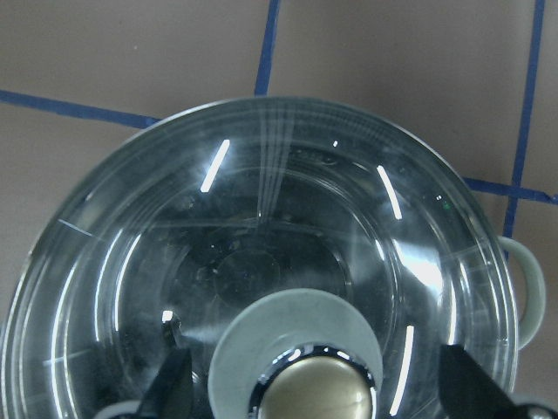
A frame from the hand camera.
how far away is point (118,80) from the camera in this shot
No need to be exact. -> 30 cm
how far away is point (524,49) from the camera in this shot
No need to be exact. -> 36 cm
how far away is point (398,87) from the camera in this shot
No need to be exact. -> 34 cm
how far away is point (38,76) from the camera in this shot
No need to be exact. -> 29 cm
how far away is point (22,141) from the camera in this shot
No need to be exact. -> 29 cm
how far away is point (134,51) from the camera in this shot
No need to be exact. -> 30 cm
